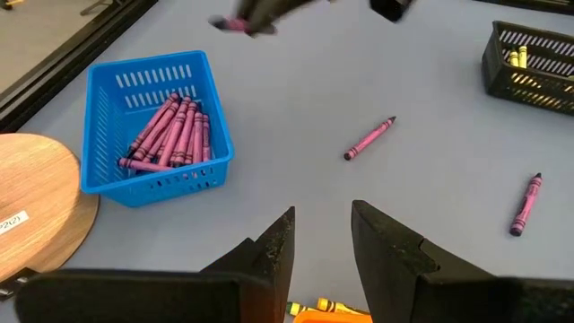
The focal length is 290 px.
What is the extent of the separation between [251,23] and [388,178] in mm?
196

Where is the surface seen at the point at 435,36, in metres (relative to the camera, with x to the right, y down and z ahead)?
(0.235, -0.206, 0.464)

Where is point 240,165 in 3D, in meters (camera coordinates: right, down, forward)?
(-0.050, 0.001, 0.296)

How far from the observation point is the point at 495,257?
25.8 centimetres

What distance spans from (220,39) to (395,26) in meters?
0.285

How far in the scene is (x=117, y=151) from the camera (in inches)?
10.91

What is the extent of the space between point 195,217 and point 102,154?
0.310ft

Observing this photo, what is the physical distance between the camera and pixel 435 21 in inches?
19.40

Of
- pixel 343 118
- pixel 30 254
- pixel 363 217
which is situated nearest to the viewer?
pixel 363 217

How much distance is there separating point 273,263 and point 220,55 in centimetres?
38.9

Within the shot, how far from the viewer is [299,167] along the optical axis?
0.300 meters

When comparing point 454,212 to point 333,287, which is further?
point 454,212

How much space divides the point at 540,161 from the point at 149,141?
0.427m

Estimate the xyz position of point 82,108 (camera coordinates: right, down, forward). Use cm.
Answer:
(-23.5, -6.4, 32.7)

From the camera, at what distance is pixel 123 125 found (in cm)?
30.8

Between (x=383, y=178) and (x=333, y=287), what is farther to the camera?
(x=383, y=178)

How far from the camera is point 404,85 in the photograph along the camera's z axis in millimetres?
387

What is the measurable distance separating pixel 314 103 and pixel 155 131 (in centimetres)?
18.2

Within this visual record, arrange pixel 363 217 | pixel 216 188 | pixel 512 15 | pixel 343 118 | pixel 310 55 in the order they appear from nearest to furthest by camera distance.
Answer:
pixel 363 217
pixel 216 188
pixel 343 118
pixel 310 55
pixel 512 15

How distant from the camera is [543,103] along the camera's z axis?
370mm

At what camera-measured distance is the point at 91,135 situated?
23.6 cm

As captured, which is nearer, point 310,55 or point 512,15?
point 310,55

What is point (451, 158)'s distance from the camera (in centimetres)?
32.0
